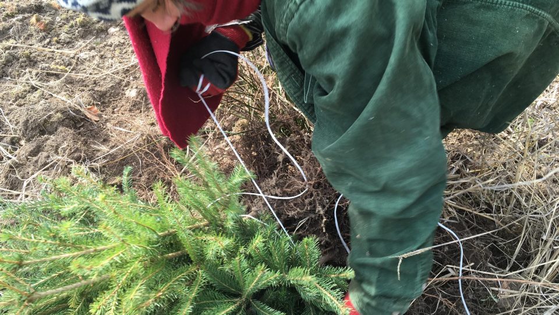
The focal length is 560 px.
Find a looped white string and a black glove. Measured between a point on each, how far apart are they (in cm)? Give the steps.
Looped white string: pixel (269, 130), depth ≈ 97.4 cm
Black glove: pixel (210, 63), depth ≈ 95.0 cm
Offset across the image ≈ 15.1 cm
Depth offset = 97.4 − 95.0 = 2.4 cm
Distance = √(offset across the image² + depth offset²) = √(15.1² + 2.4²) = 15.3 cm
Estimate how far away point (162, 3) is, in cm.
76.8
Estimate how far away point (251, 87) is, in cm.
116.8
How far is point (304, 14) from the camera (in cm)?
69.2
